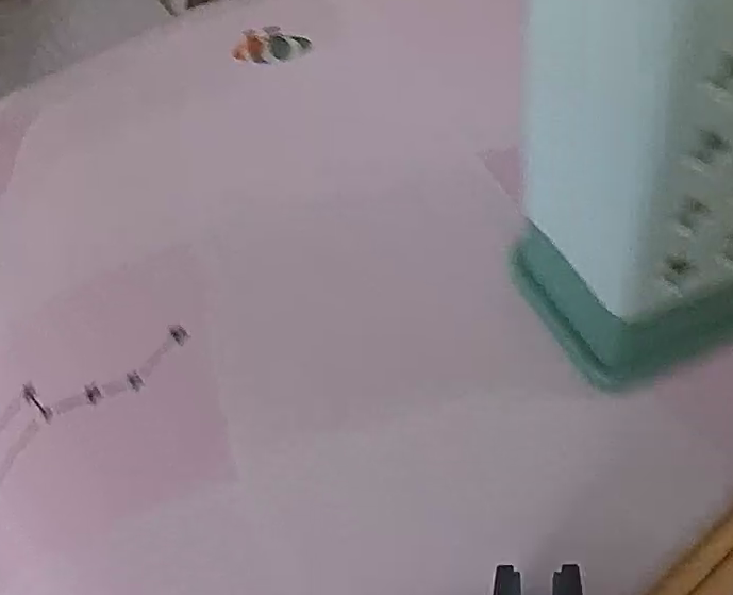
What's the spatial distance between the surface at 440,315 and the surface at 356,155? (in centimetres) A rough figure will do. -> 9
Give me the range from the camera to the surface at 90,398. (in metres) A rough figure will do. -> 0.17
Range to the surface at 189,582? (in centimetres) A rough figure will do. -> 13
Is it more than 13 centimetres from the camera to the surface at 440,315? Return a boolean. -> true
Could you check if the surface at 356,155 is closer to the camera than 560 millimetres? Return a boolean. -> true
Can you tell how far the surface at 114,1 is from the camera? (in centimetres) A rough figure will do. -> 118
